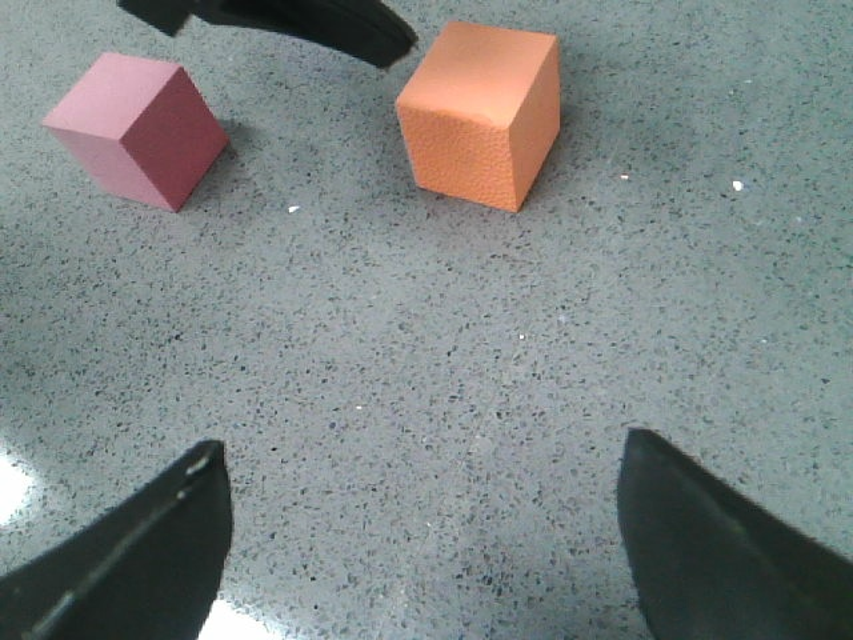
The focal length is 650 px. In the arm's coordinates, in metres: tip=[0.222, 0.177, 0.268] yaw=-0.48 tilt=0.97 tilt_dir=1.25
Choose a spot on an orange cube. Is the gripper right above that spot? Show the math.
Orange cube: at (477, 107)
Where the gripper would land: (535, 623)
Offset right in the image ≈ 0.003 m
Offset up in the image ≈ 0.204 m
Image right, in the arm's axes = (cos(yaw), sin(yaw)) = (cos(-0.48), sin(-0.48)) = (0.887, -0.462)
Image up, in the arm's axes = (-sin(yaw), cos(yaw)) = (0.462, 0.887)
Move = offset right × image right + offset up × image up = 0.003 × (0.887, -0.462) + 0.204 × (0.462, 0.887) = (0.097, 0.180) m
Target = tip + move = (0.222, 0.177) + (0.097, 0.180) = (0.319, 0.357) m
Distance to move = √(0.097² + 0.180²) = 0.204 m
Lined up (within 0.02 m)? 0.204 ≥ 0.02, so no
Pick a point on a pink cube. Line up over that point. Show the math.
Pink cube: at (135, 120)
Where the gripper would land: (535, 623)
Offset right in the image ≈ -0.174 m
Offset up in the image ≈ 0.235 m
Image right, in the arm's axes = (cos(yaw), sin(yaw)) = (cos(-0.48), sin(-0.48)) = (0.887, -0.462)
Image up, in the arm's axes = (-sin(yaw), cos(yaw)) = (0.462, 0.887)
Move = offset right × image right + offset up × image up = -0.174 × (0.887, -0.462) + 0.235 × (0.462, 0.887) = (-0.046, 0.289) m
Target = tip + move = (0.222, 0.177) + (-0.046, 0.289) = (0.176, 0.466) m
Distance to move = √((-0.046)² + 0.289²) = 0.293 m
Lined up already (within 0.02 m)? 0.293 ≥ 0.02, so no
